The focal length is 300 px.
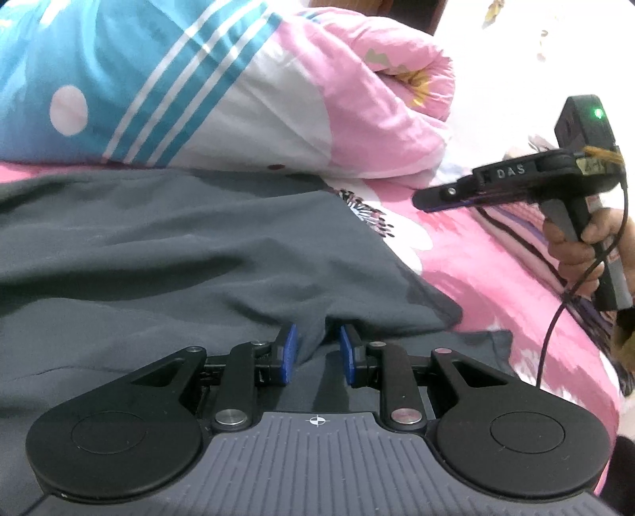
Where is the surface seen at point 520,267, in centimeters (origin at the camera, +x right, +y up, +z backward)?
(36.1, -1.3, -44.6)

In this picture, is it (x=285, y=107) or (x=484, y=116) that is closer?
(x=285, y=107)

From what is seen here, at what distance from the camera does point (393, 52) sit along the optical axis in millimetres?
436

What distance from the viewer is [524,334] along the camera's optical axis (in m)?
0.264

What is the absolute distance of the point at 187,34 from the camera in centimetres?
19.6

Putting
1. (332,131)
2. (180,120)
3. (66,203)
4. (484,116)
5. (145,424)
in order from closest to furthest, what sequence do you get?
(145,424) → (66,203) → (180,120) → (332,131) → (484,116)

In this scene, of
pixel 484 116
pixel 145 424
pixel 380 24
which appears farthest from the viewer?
pixel 484 116

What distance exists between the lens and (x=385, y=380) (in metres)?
0.077

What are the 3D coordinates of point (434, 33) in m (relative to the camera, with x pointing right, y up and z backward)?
(0.765, 1.499, -1.434)

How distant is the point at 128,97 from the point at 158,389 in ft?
0.901

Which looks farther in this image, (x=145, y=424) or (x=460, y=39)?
(x=460, y=39)

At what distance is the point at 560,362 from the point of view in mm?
241

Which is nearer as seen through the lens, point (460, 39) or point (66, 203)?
point (66, 203)

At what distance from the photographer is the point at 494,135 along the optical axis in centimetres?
125.7

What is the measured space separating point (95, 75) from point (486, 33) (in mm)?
1887

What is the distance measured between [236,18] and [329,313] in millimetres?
276

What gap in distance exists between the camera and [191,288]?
0.152 m

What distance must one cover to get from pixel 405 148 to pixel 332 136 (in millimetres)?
129

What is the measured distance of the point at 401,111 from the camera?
1.150 feet

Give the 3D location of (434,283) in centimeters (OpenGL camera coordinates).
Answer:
(12.0, -2.4, -29.4)

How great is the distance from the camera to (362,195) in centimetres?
43.3

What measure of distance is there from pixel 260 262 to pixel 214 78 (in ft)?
0.630

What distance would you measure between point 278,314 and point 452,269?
262 millimetres
